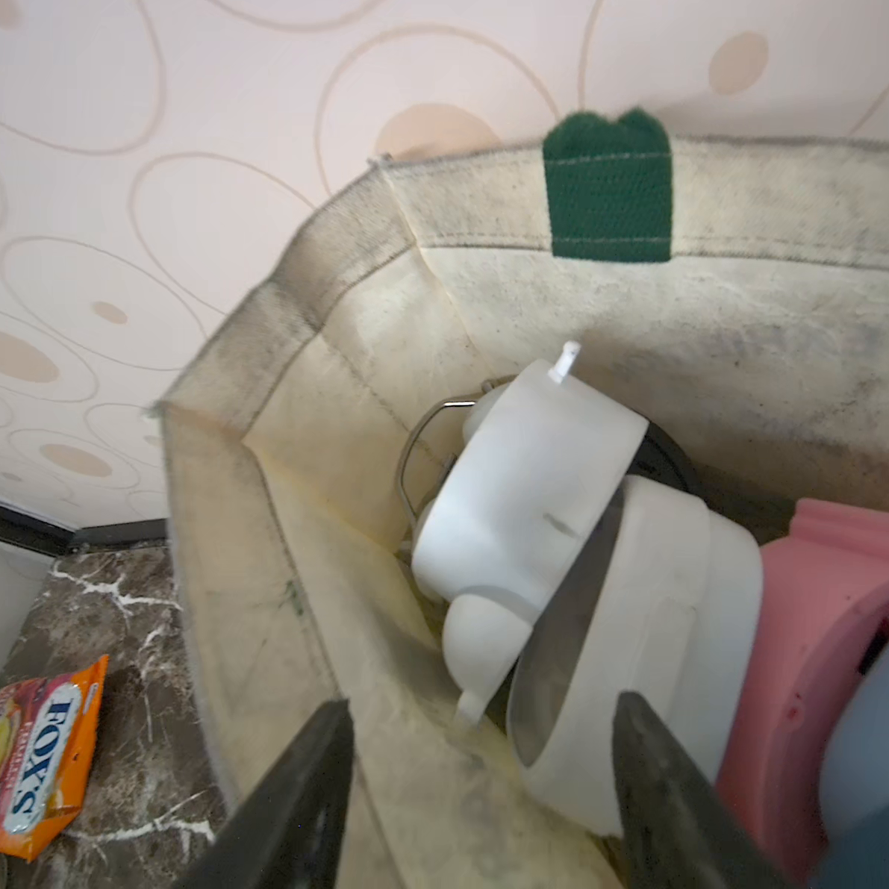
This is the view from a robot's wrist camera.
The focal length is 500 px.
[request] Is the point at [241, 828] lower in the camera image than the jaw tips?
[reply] yes
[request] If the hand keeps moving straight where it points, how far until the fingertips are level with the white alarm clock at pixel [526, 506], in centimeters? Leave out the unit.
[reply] 6
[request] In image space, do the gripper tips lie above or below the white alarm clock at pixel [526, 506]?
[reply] below
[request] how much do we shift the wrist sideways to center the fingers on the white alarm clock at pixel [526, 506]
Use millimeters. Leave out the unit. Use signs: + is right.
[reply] 12
